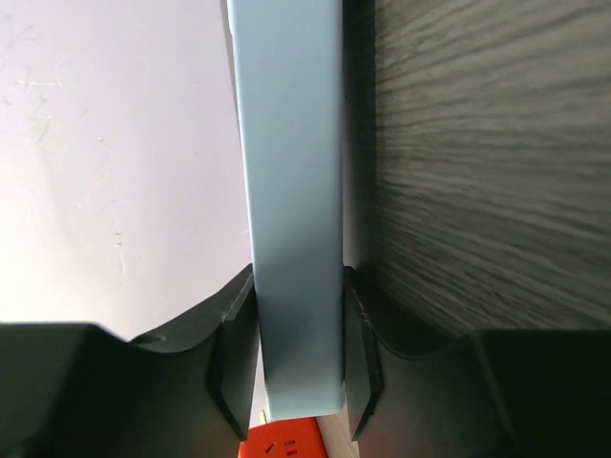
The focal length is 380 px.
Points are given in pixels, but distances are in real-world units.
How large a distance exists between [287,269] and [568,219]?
0.074 meters

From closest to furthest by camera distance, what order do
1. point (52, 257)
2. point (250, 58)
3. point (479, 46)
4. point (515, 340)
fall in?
point (515, 340) < point (479, 46) < point (250, 58) < point (52, 257)

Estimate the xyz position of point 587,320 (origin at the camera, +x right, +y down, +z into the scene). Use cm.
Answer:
(4.1, 1.3, 5.4)

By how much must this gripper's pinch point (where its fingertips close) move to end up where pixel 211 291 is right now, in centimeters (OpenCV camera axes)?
(-13.1, 7.0, 37.3)

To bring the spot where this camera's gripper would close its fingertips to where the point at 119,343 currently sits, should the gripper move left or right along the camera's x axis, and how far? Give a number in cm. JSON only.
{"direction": "left", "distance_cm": 1.8}

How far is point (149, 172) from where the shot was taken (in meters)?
0.461

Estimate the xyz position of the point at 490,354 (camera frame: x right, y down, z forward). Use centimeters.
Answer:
(1.8, 1.2, 3.6)

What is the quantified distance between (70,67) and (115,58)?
0.162ft

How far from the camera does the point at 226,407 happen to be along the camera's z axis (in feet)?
0.270

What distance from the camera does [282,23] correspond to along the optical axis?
0.090 m

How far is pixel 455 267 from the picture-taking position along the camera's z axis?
0.273ft

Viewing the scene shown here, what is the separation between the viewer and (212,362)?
72mm

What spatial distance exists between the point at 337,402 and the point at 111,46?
1.491 feet

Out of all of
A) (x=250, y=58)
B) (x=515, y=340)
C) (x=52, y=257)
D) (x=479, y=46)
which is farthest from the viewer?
(x=52, y=257)

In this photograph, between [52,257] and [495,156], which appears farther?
[52,257]

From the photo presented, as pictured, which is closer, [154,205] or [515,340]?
[515,340]

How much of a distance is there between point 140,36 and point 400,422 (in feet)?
1.584

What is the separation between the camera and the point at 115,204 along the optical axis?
18.14 inches

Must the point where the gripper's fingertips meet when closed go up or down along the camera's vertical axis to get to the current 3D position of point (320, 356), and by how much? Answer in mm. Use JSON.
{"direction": "down", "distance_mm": 24}

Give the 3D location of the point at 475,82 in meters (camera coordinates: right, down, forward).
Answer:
(0.031, -0.027, 0.067)

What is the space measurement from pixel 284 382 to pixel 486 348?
0.328 feet

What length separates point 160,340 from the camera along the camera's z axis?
7.0 cm

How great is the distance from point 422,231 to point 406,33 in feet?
0.153

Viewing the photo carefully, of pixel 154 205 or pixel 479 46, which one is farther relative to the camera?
pixel 154 205

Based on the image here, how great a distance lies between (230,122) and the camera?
46.7cm

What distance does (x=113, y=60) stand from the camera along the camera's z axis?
421mm

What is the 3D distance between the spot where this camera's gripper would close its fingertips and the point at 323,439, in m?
0.176
